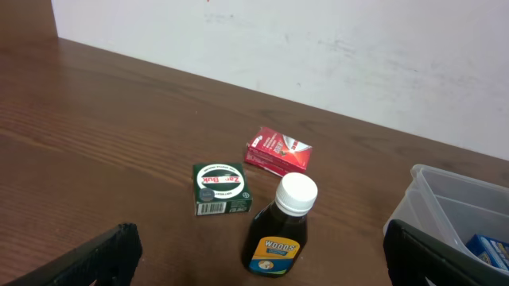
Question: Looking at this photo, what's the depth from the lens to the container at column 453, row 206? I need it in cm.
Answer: Around 31.0 centimetres.

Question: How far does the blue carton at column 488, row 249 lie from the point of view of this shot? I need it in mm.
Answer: I'd estimate 305 millimetres.

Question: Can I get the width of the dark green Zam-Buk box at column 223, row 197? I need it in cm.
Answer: The dark green Zam-Buk box at column 223, row 197: about 6.1 centimetres.

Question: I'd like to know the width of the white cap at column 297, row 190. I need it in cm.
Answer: My estimate is 2.8 centimetres.

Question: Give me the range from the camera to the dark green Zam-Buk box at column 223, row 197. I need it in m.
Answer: It's about 0.287 metres away.

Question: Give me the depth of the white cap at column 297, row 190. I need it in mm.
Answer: About 195 millimetres.

